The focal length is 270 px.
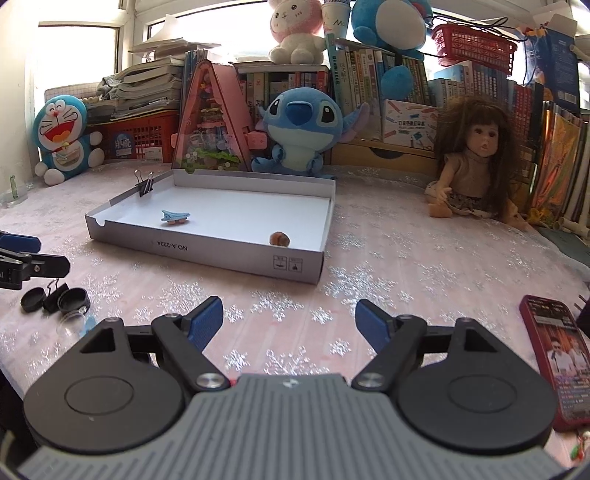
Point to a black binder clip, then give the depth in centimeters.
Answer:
(145, 187), 40.0 centimeters

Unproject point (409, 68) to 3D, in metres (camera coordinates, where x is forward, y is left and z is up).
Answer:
(0.494, -0.263, 0.372)

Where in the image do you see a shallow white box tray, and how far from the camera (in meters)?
(221, 255), 0.259 meters

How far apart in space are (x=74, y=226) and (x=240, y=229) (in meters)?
0.268

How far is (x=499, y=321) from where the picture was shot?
0.657 feet

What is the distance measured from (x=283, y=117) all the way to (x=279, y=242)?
0.269 meters

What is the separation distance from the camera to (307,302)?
23.4cm

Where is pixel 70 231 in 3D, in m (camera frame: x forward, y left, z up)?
(0.311, 0.327, 0.005)

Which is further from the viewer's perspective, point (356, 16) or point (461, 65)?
point (356, 16)

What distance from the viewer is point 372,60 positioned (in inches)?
20.53

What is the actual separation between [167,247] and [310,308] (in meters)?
0.159

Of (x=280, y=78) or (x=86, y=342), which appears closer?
(x=86, y=342)

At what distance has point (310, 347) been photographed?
0.624 ft

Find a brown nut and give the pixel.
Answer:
[279,238]

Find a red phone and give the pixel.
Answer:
(557,358)

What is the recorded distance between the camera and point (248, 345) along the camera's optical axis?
0.189 m

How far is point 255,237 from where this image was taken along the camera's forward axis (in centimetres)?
32.4

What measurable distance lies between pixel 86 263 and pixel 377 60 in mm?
670

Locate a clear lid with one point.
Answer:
[72, 321]

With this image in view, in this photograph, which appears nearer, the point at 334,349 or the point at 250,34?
the point at 334,349

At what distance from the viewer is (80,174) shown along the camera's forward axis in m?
0.589

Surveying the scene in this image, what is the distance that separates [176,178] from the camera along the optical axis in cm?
48.5

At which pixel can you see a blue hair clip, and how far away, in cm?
(175, 216), 33.7 cm
